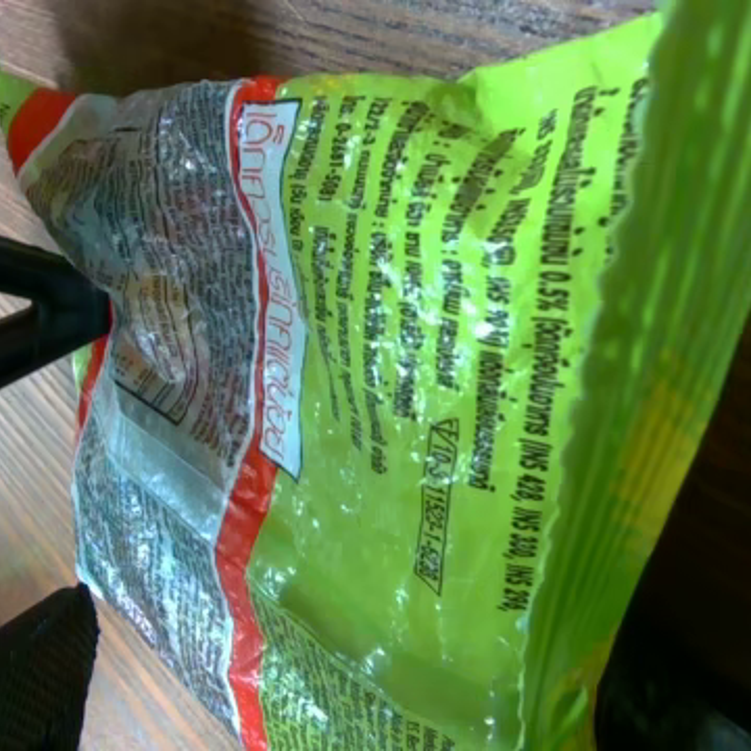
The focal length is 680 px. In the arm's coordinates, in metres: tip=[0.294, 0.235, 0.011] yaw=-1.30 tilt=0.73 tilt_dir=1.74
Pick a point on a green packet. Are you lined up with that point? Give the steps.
Green packet: at (428, 270)
Going straight down, the gripper lands at: (335, 621)
Gap right in the image ≈ 0.013 m
Gap up in the image ≈ 0.052 m
Image right, in the arm's axes = (cos(yaw), sin(yaw)) = (cos(-1.30), sin(-1.30)) = (0.267, -0.964)
Image up, in the arm's axes = (-sin(yaw), cos(yaw)) = (0.964, 0.267)
Move = gap right × image right + gap up × image up = 0.013 × (0.267, -0.964) + 0.052 × (0.964, 0.267) = (0.054, 0.001) m
Goal = tip + move = (0.294, 0.235) + (0.054, 0.001) = (0.348, 0.236) m
Length of the move = √(0.054² + 0.001²) = 0.054 m
Lined up (within 0.02 m)? 0.054 ≥ 0.02, so no
